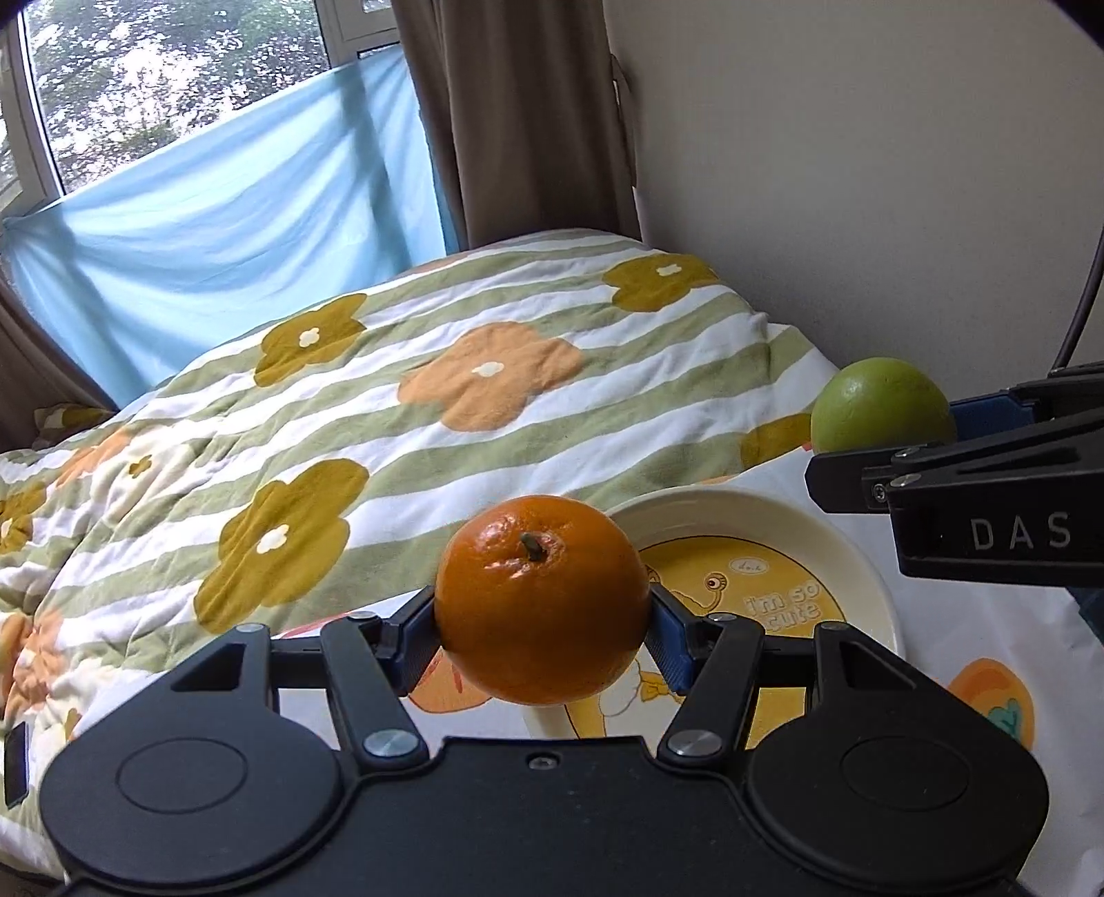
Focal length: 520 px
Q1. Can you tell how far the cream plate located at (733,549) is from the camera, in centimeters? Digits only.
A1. 29.3

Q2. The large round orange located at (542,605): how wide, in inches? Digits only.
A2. 2.1

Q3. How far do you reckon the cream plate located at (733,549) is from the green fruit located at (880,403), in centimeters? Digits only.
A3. 17.7

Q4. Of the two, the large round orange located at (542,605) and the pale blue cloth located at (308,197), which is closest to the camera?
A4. large round orange

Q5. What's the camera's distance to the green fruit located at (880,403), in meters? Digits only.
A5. 0.129

